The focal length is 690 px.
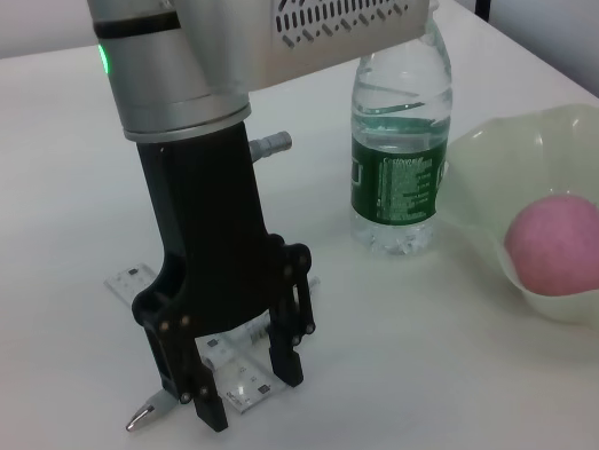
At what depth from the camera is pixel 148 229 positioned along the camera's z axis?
495mm

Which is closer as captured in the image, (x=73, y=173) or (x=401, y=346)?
(x=401, y=346)

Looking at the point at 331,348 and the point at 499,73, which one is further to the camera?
the point at 499,73

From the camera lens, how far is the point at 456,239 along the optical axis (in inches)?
18.63

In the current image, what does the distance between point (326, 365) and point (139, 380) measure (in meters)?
0.105

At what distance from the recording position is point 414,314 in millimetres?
418

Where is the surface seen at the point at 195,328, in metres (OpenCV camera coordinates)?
(-0.045, 0.044, 0.297)

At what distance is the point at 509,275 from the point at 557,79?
35.8 centimetres

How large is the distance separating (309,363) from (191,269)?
0.129 m

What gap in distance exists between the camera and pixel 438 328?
40.8 cm

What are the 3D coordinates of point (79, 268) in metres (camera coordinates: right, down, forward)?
(-0.147, 0.029, 0.463)

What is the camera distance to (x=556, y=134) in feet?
1.627

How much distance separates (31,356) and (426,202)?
254 millimetres

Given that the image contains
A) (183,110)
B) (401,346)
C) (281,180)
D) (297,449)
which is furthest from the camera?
(281,180)

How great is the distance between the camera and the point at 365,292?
0.435 metres

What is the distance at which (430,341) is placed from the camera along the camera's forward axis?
39.9cm

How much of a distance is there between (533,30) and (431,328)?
47.1 cm

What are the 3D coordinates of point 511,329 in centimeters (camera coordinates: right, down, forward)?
(12.3, 6.0, 40.5)

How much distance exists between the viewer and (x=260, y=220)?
0.299 metres

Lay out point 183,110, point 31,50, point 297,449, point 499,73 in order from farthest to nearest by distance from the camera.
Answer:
point 31,50, point 499,73, point 297,449, point 183,110

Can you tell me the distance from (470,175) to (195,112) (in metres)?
0.257

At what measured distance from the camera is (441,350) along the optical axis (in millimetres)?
394

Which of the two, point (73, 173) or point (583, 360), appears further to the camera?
point (73, 173)
